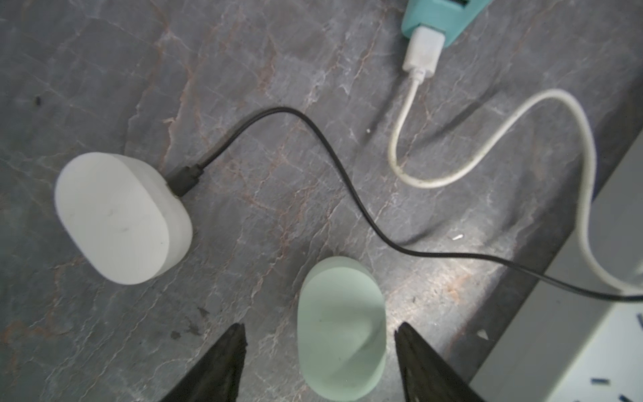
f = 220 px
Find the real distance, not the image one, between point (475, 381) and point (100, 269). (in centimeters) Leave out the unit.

20

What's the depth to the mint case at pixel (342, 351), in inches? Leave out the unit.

4

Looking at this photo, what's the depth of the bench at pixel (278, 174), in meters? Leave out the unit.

0.12

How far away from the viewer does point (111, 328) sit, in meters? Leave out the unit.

0.13

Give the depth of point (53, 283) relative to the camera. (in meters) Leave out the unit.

0.13

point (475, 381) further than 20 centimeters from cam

No

